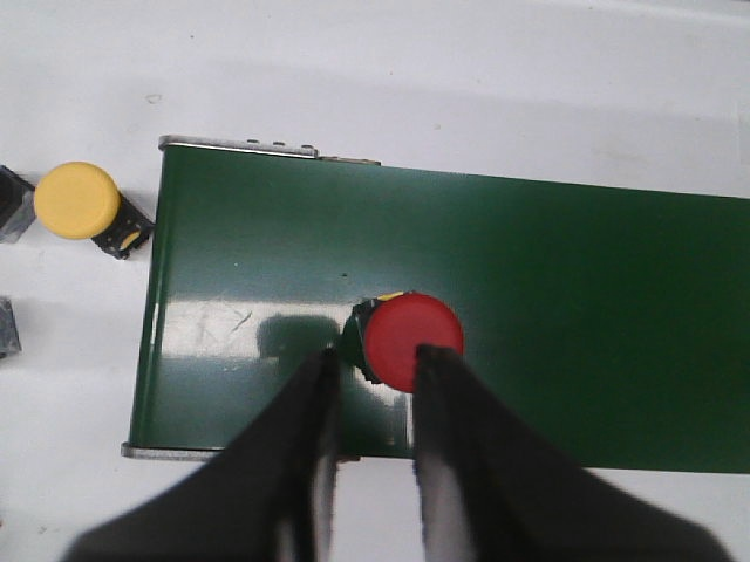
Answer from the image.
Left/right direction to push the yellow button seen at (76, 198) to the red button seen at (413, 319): right.
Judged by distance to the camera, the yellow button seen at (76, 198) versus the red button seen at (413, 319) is farther.
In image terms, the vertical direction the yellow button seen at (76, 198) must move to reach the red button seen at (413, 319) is down.
